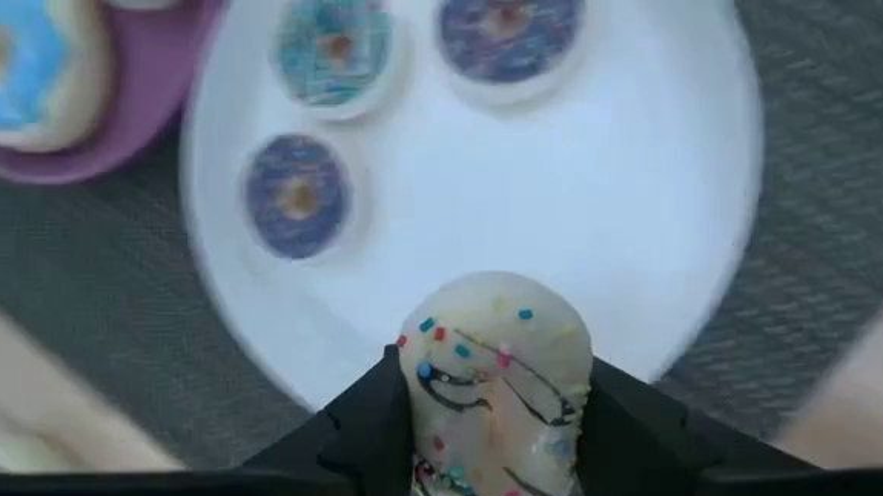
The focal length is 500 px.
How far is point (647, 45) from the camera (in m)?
0.157
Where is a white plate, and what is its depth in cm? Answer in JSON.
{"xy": [587, 192], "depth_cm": 17.2}
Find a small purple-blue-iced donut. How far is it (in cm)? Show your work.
Pixel: (297, 186)
Endpoints: (299, 134), (299, 258)
Span in the image = 258 - 134 = 124 px
Physical span ≈ 4.6 cm
Depth = focal length × physical span / span in the image = 500 × 4.6 / 124 = 18.5 cm
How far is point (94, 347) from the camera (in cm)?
25.5
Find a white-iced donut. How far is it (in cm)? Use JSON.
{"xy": [495, 355], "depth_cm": 8.7}
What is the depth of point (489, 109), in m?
0.178
